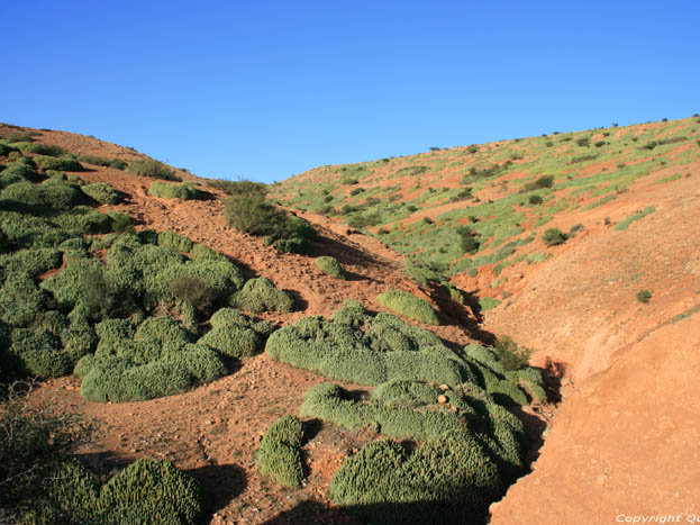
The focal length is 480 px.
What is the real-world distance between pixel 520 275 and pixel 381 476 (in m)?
14.7

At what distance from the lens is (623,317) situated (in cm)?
1221

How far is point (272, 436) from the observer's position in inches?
257

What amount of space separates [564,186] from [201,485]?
1106 inches

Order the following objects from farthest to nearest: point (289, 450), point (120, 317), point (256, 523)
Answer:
point (120, 317), point (289, 450), point (256, 523)

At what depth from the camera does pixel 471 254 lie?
79.9 feet

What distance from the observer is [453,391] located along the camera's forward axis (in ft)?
28.0

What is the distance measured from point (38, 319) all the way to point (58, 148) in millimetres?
14096

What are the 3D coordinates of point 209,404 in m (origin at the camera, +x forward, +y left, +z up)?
(7.82, 2.28, -2.30)

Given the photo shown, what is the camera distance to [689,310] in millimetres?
10752

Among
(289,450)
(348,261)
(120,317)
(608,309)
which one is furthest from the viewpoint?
(348,261)

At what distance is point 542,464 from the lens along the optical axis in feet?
22.0

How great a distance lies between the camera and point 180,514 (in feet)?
17.0

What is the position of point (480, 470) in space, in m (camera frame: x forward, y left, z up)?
(6.35, -1.73, -2.76)

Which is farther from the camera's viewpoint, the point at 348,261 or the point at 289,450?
the point at 348,261

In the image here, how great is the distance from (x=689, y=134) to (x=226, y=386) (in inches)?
1533

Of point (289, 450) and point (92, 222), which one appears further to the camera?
point (92, 222)

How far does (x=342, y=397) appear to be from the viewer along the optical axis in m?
7.76

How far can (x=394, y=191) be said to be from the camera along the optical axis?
4776 centimetres

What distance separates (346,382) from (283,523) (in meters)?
3.83

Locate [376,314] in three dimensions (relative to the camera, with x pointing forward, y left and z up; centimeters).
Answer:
(1245, -70, -134)

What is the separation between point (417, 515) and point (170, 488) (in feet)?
9.25

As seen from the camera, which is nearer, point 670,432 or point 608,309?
point 670,432
